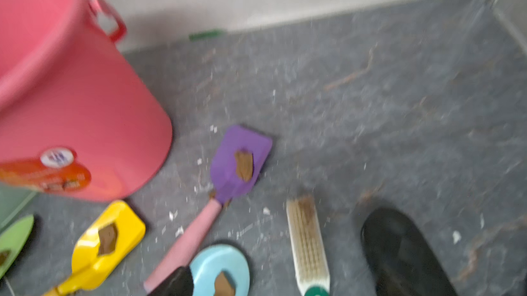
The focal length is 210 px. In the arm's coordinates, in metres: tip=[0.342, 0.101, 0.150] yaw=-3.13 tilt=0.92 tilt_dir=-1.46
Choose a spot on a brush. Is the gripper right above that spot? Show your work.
Brush: pixel (312, 275)
Spot straight below the gripper: (305, 269)
Error right in the image ≈ 0.008 m
Error up in the image ≈ -0.005 m
Image right, in the arm's axes = (cos(yaw), sin(yaw)) = (cos(-3.13), sin(-3.13)) = (-1.000, -0.012)
Image up, in the arm's axes = (-sin(yaw), cos(yaw)) = (0.012, -1.000)
Move = error right × image right + error up × image up = 0.008 × (-1.000, -0.012) + (-0.005) × (0.012, -1.000) = (-0.008, 0.005) m
Target = tip + move = (0.342, 0.101) + (-0.008, 0.005) = (0.334, 0.106) m
Length of the move = √((-0.008)² + 0.005²) = 0.009 m
Lined up (within 0.02 m)? 0.009 < 0.02, so yes
